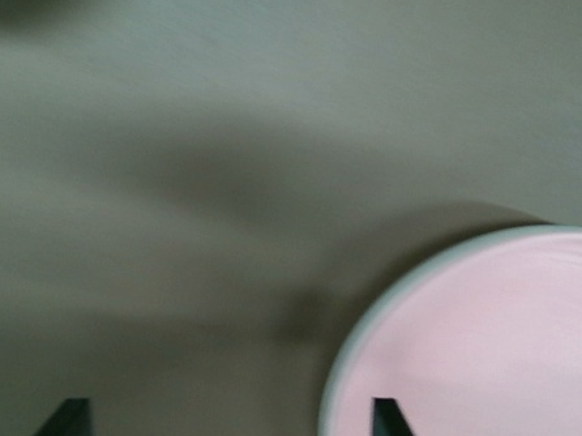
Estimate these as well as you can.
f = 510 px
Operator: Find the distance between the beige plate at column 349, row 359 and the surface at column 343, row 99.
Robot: Close to 0.116 metres.
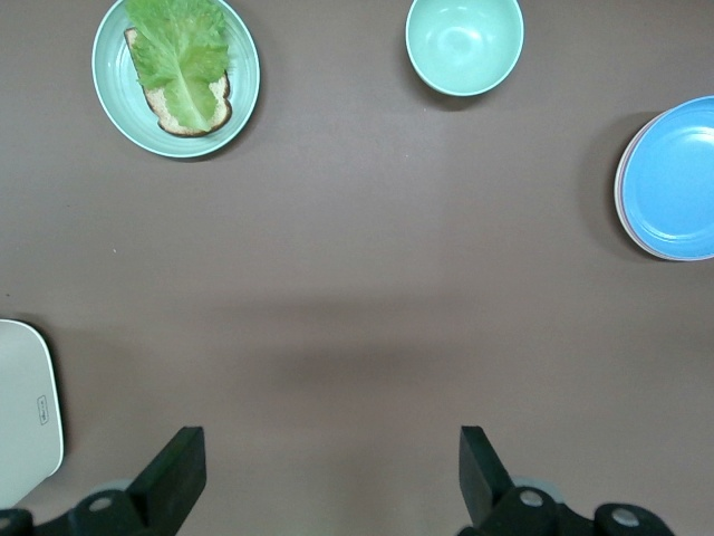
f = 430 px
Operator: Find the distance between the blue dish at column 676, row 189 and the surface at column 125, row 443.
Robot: Close to 0.825 metres.
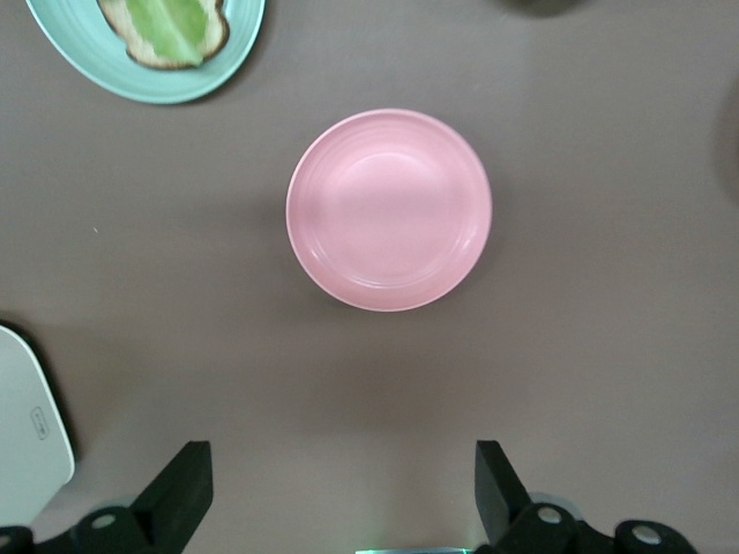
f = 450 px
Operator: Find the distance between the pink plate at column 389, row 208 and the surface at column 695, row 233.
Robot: Close to 0.323 metres.
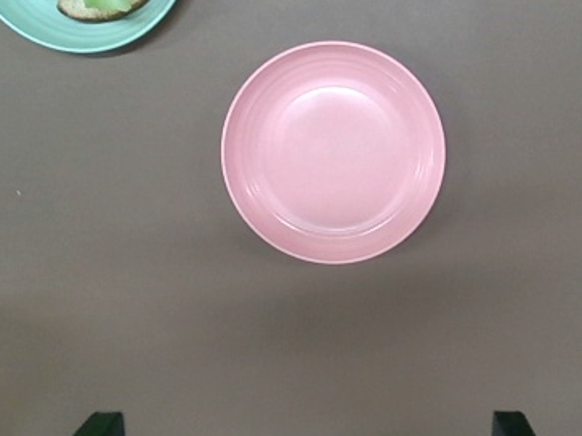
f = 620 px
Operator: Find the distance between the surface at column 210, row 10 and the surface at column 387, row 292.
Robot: Close to 0.306 metres.
